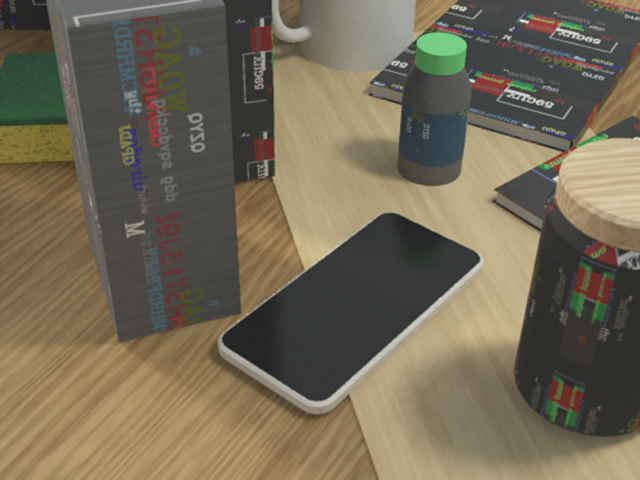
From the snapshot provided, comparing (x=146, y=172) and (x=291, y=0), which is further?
(x=291, y=0)

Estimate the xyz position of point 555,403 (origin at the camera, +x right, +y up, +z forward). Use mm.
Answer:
(110, -76, 447)

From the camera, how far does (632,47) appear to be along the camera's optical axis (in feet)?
2.454

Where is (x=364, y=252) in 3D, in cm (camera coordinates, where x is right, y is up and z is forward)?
(2.6, -0.7, 55.0)

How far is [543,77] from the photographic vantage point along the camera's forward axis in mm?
708

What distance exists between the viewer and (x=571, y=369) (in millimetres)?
430

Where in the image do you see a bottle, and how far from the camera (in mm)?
(434,112), 583 mm

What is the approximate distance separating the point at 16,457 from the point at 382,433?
172mm

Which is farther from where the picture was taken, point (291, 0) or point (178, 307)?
point (291, 0)

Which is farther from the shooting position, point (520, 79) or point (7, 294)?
point (520, 79)

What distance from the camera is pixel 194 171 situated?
456mm

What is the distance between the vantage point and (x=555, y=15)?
2.595 ft

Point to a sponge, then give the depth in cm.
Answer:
(32, 110), 61.9 cm

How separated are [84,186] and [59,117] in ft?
0.430

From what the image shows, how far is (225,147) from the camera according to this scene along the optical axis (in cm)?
45.4

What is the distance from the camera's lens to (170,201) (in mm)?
461

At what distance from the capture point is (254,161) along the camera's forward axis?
61.1 centimetres

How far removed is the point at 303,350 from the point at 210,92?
0.141 metres

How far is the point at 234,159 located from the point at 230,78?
5.8 centimetres
